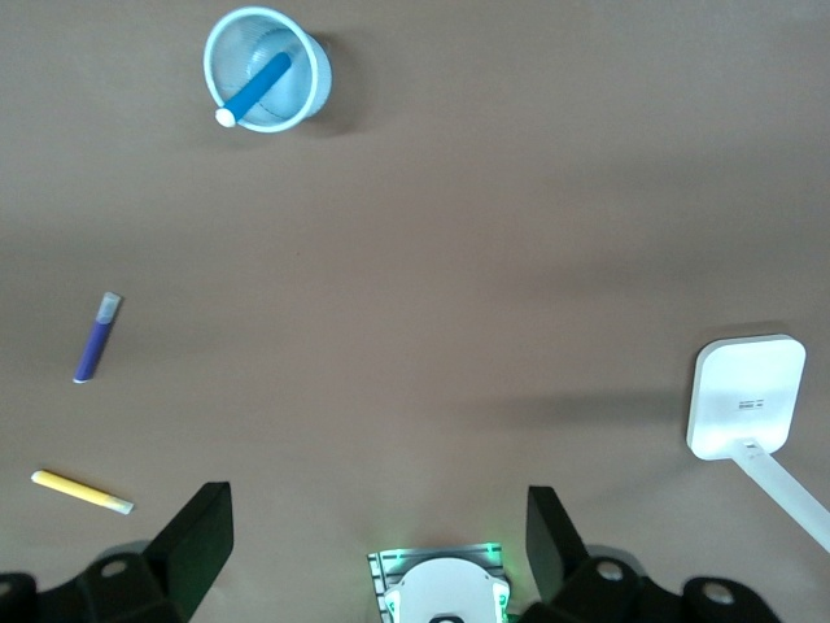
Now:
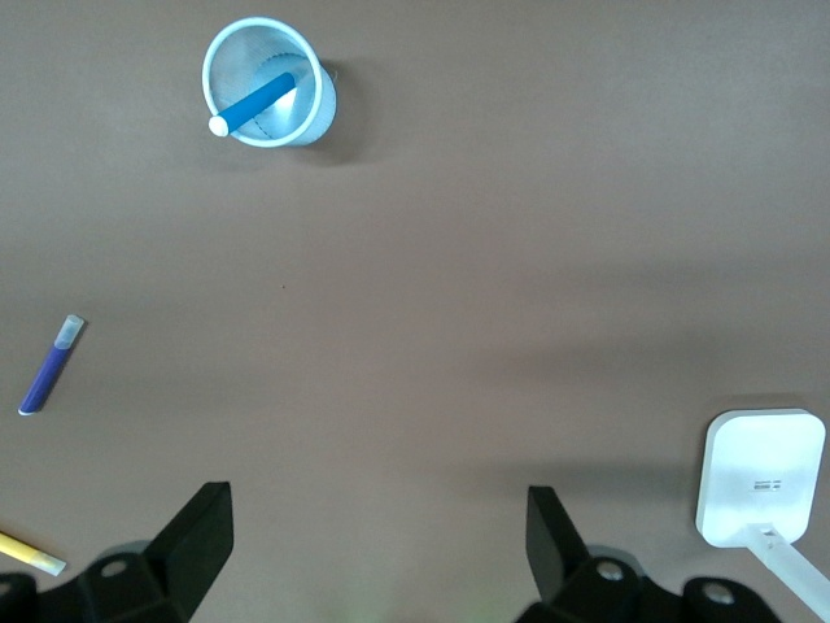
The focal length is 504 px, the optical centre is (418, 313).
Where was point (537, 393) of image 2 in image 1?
[538, 335]
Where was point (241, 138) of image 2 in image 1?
[247, 125]
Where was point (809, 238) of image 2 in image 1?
[794, 174]
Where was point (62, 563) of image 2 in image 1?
[130, 504]
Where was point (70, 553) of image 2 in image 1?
[137, 496]
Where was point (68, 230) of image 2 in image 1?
[94, 215]
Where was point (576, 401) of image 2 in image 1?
[574, 340]
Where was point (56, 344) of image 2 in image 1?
[98, 320]
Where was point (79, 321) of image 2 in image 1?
[116, 297]
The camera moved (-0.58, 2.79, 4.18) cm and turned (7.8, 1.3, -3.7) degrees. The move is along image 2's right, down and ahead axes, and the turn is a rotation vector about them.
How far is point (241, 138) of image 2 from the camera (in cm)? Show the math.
In image 1: (247, 125)
Lens distortion: small
With the camera's turn undone = (247, 125) rotated by (-7.8, -1.3, 3.7) degrees = (251, 188)
Shift in y = 188 − 138 = 50 px
Pixels from centre = 188 − 313 = -125 px
Depth = (focal length × move down − pixels from centre × move ahead) / shift = (504 × 2.79 − (-125) × 4.18) / 50 = (1406.16 − (-522.5)) / 50 = 1928.66 / 50 = 38.6 cm
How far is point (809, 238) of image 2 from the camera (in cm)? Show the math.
In image 1: (794, 174)
Lens distortion: small
With the camera's turn undone = (794, 174) rotated by (-7.8, -1.3, 3.7) degrees = (773, 270)
Shift in x = 773 − 809 = -36 px
Pixels from centre = 773 − 418 = 355 px
Depth = (focal length × move right − pixels from centre × move ahead) / shift = (504 × (-0.58) − 355 × 4.18) / (-36) = (-292.32 − 1483.9) / (-36) = -1776.22 / (-36) = 49.3 cm
